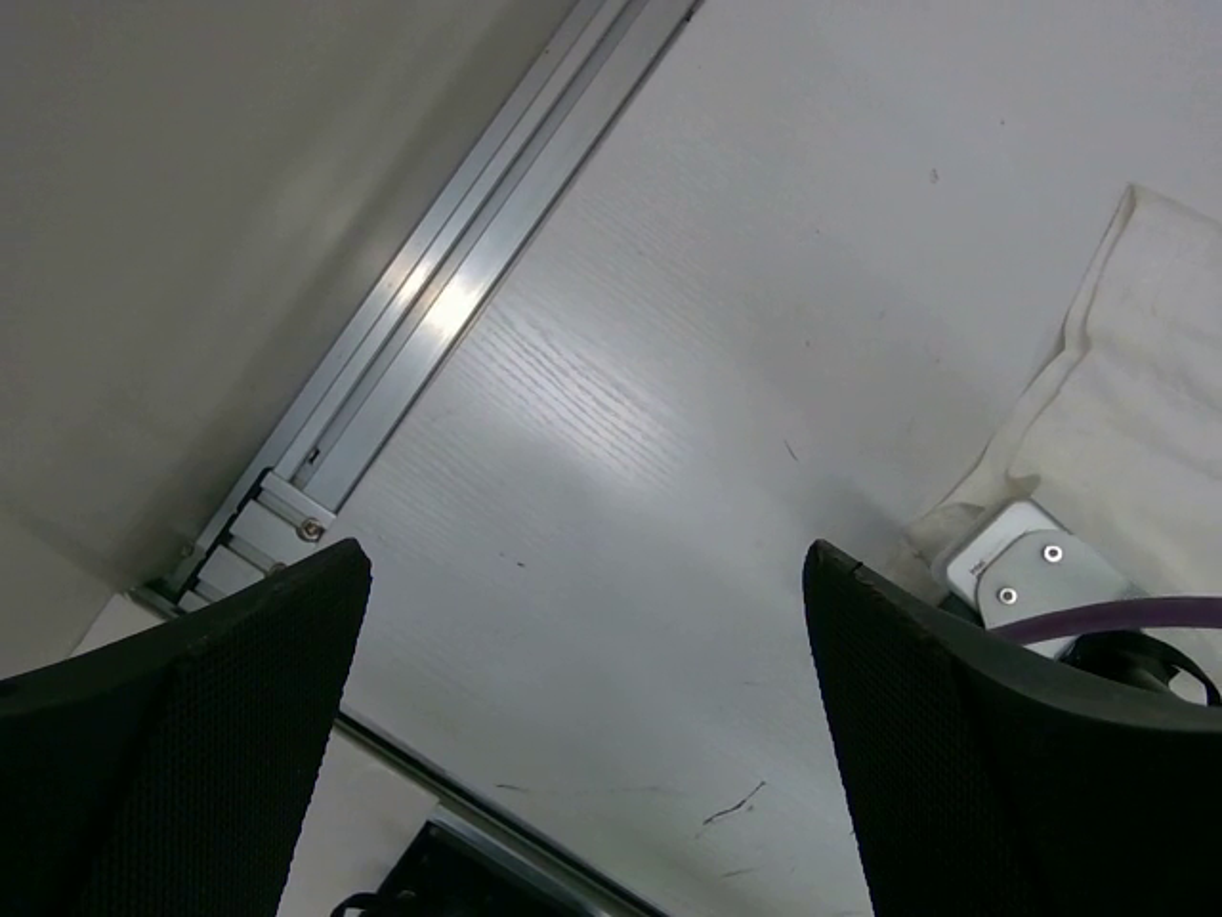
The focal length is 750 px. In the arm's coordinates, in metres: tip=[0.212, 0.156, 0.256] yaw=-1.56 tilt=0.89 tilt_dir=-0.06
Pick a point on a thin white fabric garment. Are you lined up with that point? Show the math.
Thin white fabric garment: at (1114, 434)
Going straight down, the gripper lands at: (559, 500)
Offset right in the picture ≈ 0.309 m
Offset up in the picture ≈ 0.040 m
Picture right, in the arm's axes = (cos(yaw), sin(yaw)) = (cos(-1.56), sin(-1.56)) = (0.011, -1.000)
Picture up, in the arm's axes = (-sin(yaw), cos(yaw)) = (1.000, 0.011)
Move = offset right × picture right + offset up × picture up = 0.309 × (0.011, -1.000) + 0.040 × (1.000, 0.011) = (0.043, -0.309) m
Goal = tip + move = (0.212, 0.156) + (0.043, -0.309) = (0.255, -0.153) m
Length of the move = √(0.043² + (-0.309)²) = 0.312 m
Lined up (within 0.02 m)? 0.312 ≥ 0.02, so no
